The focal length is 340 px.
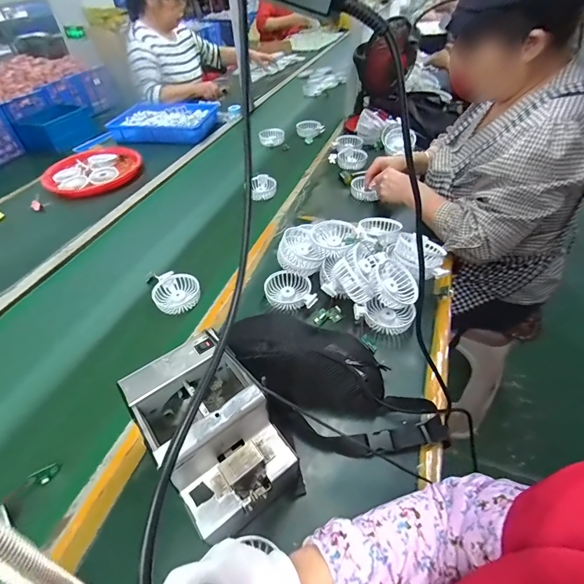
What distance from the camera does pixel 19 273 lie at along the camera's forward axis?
946 mm

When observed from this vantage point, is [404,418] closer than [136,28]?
Yes

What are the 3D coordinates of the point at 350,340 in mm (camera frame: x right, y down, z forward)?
(98, 82, 574)

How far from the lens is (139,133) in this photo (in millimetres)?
1200

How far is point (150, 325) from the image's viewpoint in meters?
0.667

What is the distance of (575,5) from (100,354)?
3.012 ft

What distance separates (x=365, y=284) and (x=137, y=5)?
1507mm

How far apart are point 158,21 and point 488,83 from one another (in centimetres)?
132.9

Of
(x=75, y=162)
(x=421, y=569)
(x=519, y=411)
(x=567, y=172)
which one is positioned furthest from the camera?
(x=519, y=411)

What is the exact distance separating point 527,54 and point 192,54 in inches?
56.98

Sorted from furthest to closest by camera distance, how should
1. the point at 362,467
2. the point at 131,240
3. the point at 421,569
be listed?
1. the point at 131,240
2. the point at 362,467
3. the point at 421,569

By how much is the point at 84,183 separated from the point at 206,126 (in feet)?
1.507

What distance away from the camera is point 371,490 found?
452mm

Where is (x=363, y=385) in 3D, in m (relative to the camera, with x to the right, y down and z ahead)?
(0.104, 0.135, 0.490)

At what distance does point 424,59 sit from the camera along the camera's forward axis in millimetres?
1381

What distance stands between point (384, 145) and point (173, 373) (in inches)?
37.21

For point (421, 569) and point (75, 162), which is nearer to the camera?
point (421, 569)

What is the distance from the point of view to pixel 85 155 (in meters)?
1.090

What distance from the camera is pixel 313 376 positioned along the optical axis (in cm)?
50.2

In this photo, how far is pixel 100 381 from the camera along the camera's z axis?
0.575 meters

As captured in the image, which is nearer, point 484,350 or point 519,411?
point 484,350

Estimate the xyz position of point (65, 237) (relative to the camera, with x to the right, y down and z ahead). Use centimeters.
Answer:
(-67.2, -16.3, 101.0)

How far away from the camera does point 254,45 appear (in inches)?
69.40
